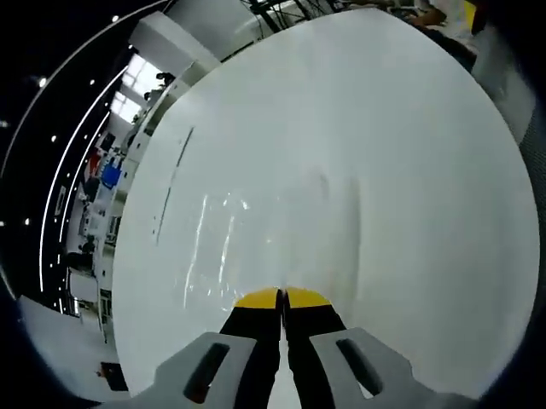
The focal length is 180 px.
lens-to-spot at pixel (194, 210) distance - 26.0 centimetres
direct distance the spot at pixel (157, 171)–the spot at pixel (381, 145) - 55.8 centimetres
the spot at pixel (381, 145) range from camera - 14.4 centimetres
the spot at pixel (172, 192)-the spot at pixel (157, 171) closer to camera - the spot at pixel (172, 192)
distance camera to the spot at pixel (331, 139) - 17.5 centimetres
